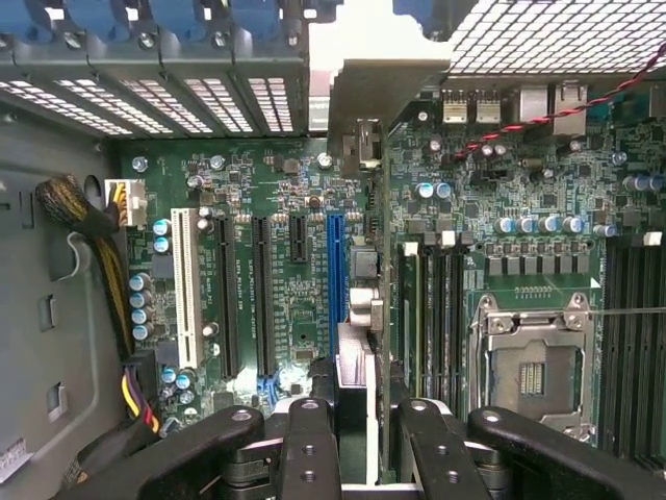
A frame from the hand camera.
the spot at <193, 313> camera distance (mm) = 217
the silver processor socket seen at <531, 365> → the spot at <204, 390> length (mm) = 190
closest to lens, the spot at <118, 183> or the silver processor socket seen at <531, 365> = spot at <118, 183>
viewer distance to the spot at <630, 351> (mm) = 244
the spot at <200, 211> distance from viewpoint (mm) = 213
